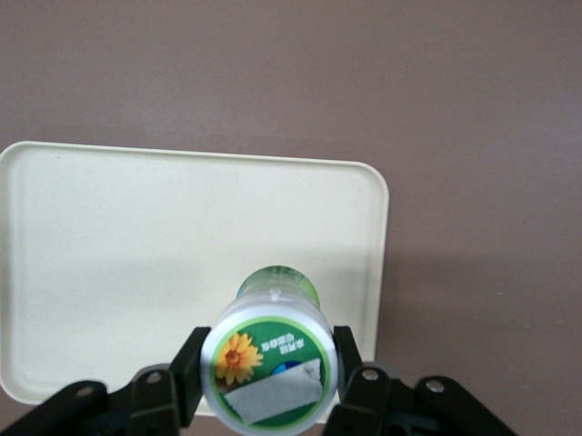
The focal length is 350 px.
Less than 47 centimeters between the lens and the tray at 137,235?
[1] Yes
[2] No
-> 1
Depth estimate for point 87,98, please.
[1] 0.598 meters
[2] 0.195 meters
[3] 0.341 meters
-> 3
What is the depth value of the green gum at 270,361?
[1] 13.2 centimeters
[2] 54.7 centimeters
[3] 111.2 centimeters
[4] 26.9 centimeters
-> 1
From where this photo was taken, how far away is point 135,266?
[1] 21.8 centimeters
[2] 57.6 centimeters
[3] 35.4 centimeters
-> 3
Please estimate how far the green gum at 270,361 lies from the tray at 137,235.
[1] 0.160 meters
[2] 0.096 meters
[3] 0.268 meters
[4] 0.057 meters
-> 3
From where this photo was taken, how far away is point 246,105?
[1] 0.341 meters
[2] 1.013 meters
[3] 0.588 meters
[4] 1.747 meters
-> 1
